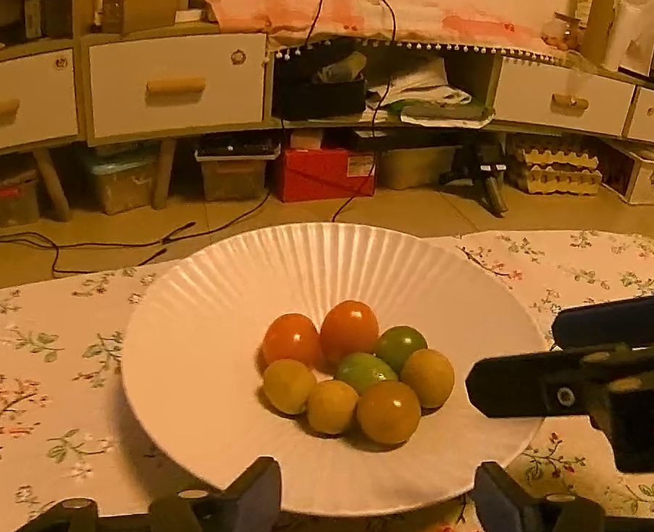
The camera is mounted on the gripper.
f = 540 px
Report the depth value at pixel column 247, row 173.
Roughly 47.3 inches

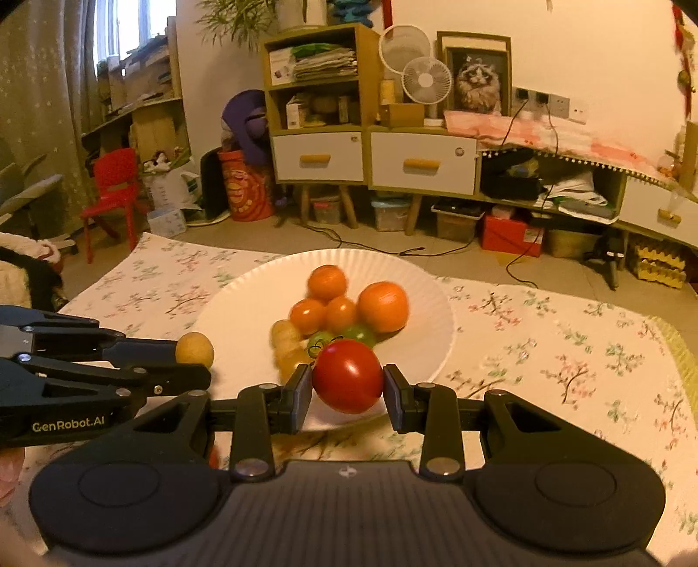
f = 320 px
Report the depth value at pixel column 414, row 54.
Roughly 38.1 inches

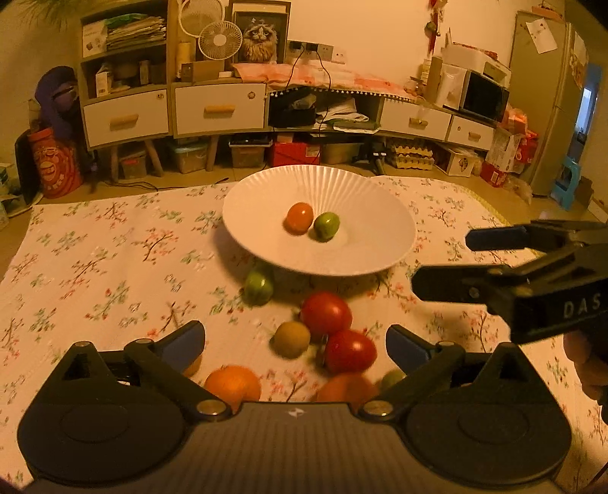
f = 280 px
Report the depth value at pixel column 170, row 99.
Roughly 34.6 inches

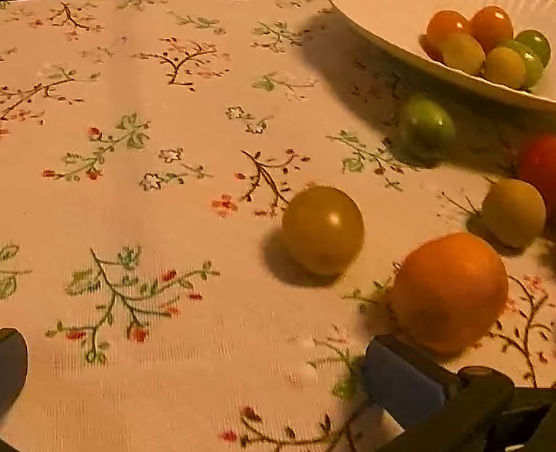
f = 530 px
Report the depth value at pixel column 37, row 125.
Roughly 8.8 inches

